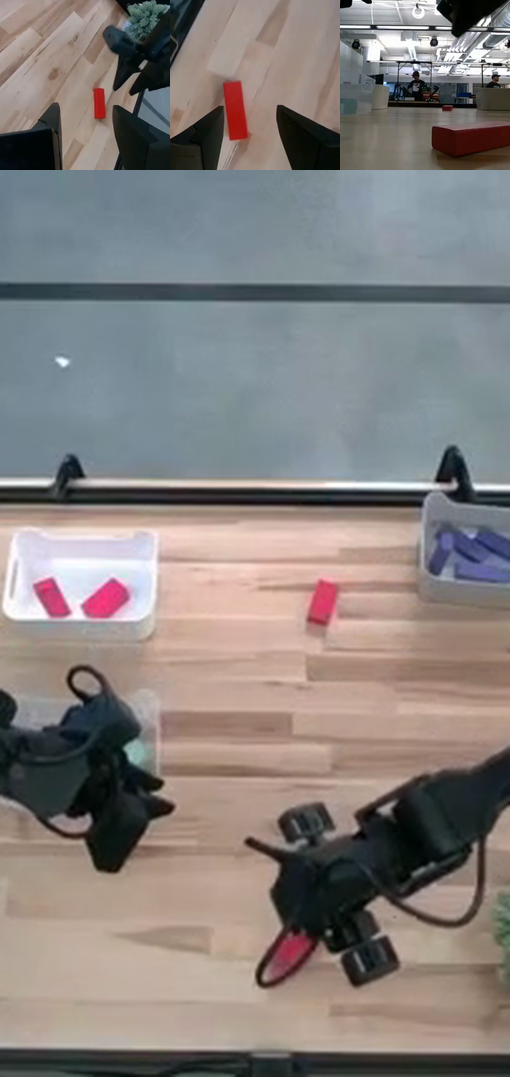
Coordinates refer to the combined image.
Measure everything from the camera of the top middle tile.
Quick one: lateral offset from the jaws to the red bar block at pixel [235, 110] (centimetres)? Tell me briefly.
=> 1.3 centimeters left, approximately.
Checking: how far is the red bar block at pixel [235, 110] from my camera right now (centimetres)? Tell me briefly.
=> Around 20.5 centimeters.
